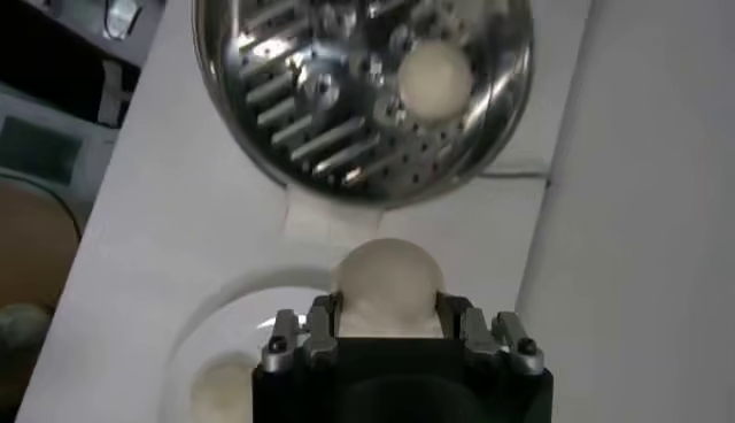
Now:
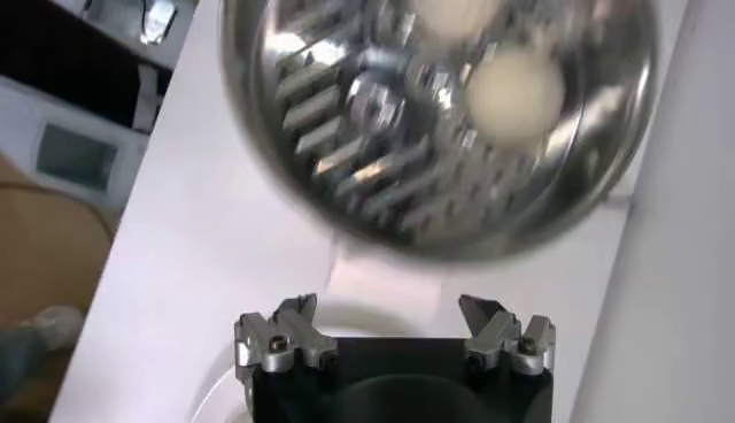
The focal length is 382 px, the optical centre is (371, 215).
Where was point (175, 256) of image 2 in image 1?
[149, 227]
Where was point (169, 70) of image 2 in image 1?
[133, 66]
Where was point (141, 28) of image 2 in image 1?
[104, 24]
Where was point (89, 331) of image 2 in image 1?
[69, 296]
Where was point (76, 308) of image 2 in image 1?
[36, 305]
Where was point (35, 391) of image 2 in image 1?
out of view
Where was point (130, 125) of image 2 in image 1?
[95, 118]
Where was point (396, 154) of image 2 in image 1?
[341, 126]
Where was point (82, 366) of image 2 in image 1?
[63, 328]
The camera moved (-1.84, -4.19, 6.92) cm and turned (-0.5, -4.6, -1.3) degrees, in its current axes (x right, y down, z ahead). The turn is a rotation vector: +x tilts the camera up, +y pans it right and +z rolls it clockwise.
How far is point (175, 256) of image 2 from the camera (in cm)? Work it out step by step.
Match in image 1: (149, 227)
Lens distortion: small
With the camera's turn undone = (149, 227) rotated by (0.5, 4.6, 1.3) degrees = (188, 219)
Parallax in y = 219 - 256 = -37 px
Pixels from centre = 219 - 215 = 4 px
Depth = (focal length × move down - pixels from centre × move ahead) / parallax = (382 × (-4.19) - 4 × 6.92) / (-37) = (-1600.58 - 27.68) / (-37) = -1628.26 / (-37) = 44.0 cm
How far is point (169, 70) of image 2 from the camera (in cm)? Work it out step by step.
Match in image 1: (133, 66)
Lens distortion: small
With the camera's turn undone = (133, 66) rotated by (0.5, 4.6, 1.3) degrees = (176, 64)
Parallax in x = 176 - 169 = 7 px, too small to triangulate
Depth by eye ≈ 92.5 cm
